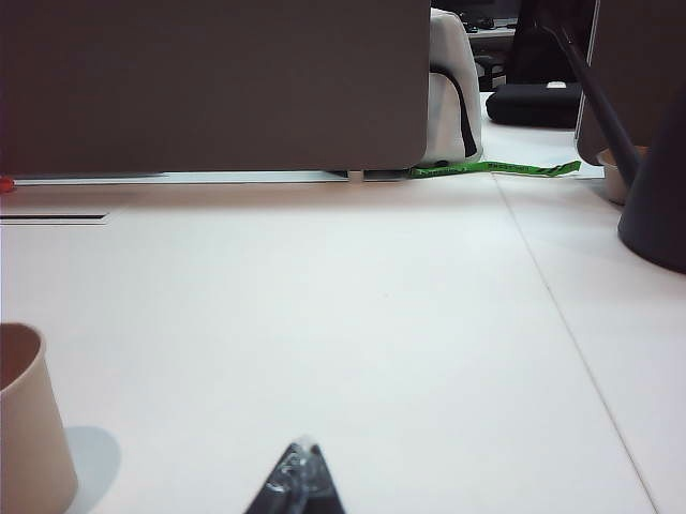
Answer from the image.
From the wrist camera, does the cup @ column 36, row 473 show up left or right of the gripper? Tell me briefly.
For the cup @ column 36, row 473, it's left.
As viewed from the wrist camera, by how much is the cup @ column 36, row 473 above or below the gripper's line, in inches? Tell me briefly.
Shift 5.4 inches down to line up.
If we only count the gripper's forward direction, how far is the cup @ column 36, row 473 from the fingertips, in inches? Tell me briefly.
That'd be 3.3 inches.
